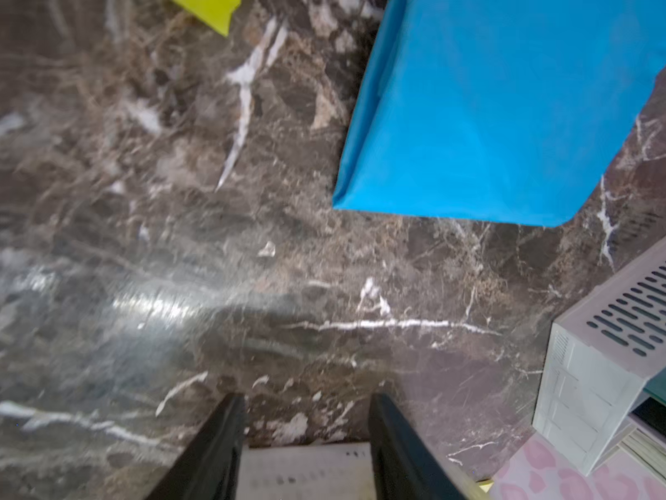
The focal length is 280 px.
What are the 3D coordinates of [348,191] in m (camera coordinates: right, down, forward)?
(0.007, -0.029, 0.150)

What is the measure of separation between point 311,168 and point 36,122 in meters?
0.11

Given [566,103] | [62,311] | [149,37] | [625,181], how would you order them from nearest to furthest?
1. [149,37]
2. [62,311]
3. [566,103]
4. [625,181]

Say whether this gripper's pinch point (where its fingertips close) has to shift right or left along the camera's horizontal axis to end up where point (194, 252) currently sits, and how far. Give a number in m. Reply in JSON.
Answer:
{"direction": "left", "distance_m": 0.064}

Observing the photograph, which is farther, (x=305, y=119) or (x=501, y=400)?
(x=501, y=400)

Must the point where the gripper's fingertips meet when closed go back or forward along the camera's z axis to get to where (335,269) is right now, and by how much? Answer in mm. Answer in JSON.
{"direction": "forward", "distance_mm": 92}

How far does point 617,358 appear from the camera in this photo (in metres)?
0.34

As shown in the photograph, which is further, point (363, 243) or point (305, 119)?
point (363, 243)

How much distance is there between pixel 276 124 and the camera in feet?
0.43

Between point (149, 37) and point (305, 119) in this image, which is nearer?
point (149, 37)

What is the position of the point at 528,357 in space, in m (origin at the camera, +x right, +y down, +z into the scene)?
(0.265, 0.138, 0.410)

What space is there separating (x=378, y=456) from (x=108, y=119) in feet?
0.50

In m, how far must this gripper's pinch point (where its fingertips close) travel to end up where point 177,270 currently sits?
0.10

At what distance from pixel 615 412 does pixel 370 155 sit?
459mm

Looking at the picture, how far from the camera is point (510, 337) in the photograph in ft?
1.16

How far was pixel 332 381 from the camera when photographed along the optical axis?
24.0 cm

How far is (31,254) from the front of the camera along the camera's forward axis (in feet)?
0.35

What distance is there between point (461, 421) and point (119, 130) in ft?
1.59

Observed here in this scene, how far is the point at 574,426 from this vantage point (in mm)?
457

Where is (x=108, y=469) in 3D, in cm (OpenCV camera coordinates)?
(-15.2, 13.8, 17.4)

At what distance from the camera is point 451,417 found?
387mm

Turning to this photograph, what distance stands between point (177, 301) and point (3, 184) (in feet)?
0.27

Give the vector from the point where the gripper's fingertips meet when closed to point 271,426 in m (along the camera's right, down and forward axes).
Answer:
(-0.044, 0.088, 0.135)

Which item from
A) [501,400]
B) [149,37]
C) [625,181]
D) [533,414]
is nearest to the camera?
[149,37]

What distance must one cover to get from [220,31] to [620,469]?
0.92m

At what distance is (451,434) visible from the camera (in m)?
0.42

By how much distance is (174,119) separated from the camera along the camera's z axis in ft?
0.37
